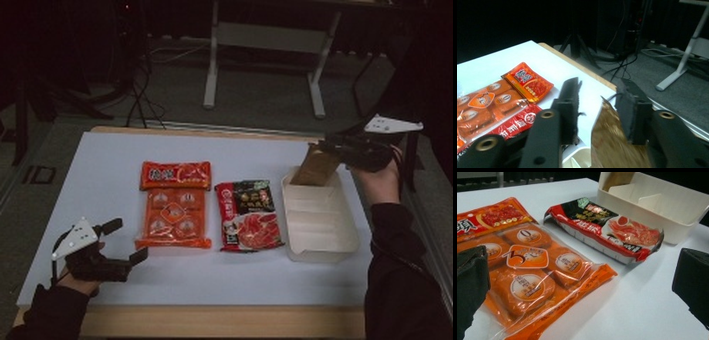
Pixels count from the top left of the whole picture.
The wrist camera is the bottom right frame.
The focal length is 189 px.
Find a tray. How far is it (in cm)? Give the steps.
Pixel: (701, 197)
Edges: (598, 190), (699, 222)
Apparent span = sqrt((699 - 598)**2 + (222 - 190)**2) = 106 px
True span ~ 21.8 cm
Distance = focal length * true span / apparent span = 189 * 21.8 / 106 = 38.9 cm
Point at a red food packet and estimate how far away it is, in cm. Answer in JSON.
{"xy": [609, 230], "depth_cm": 33.4}
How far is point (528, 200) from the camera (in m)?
0.452
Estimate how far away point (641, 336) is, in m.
0.199
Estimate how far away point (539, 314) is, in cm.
18.4
